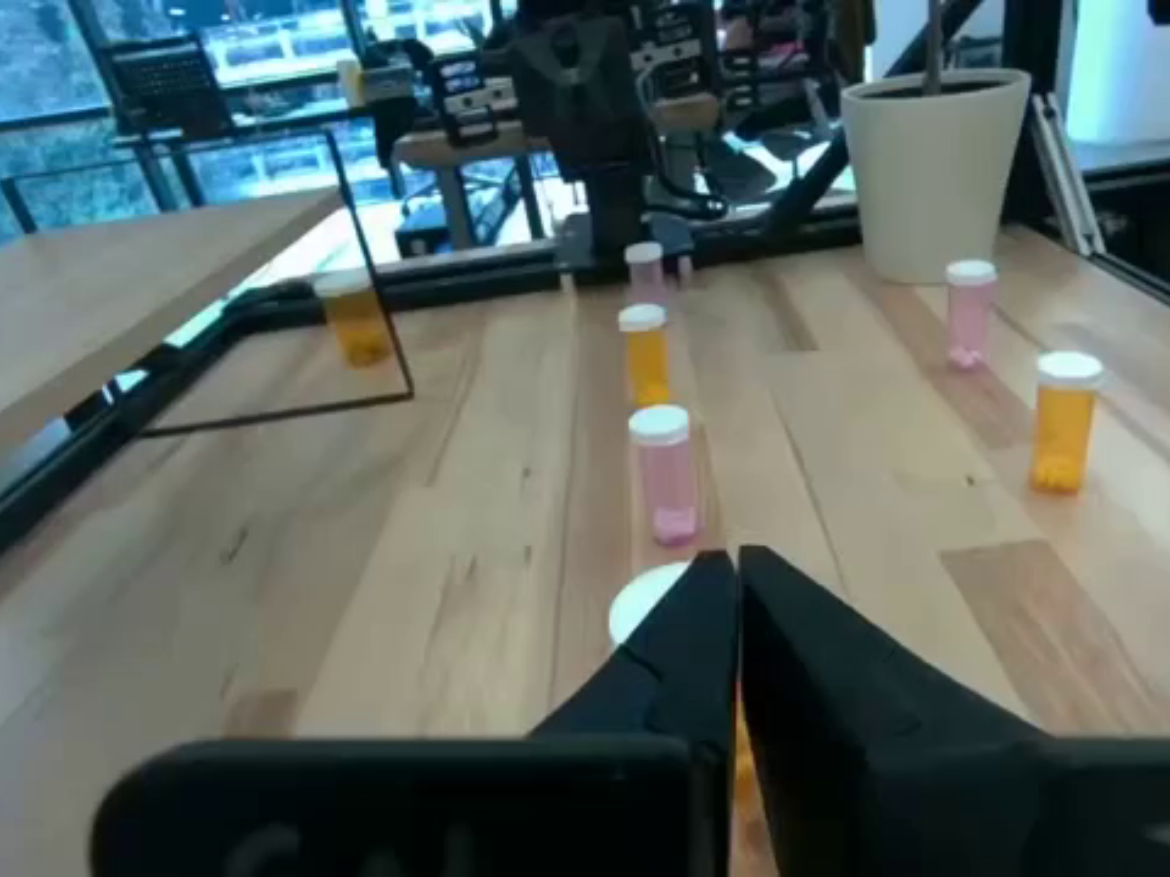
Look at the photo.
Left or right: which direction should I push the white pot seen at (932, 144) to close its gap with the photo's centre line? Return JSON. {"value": "left"}
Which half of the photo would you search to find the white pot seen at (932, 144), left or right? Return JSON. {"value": "right"}
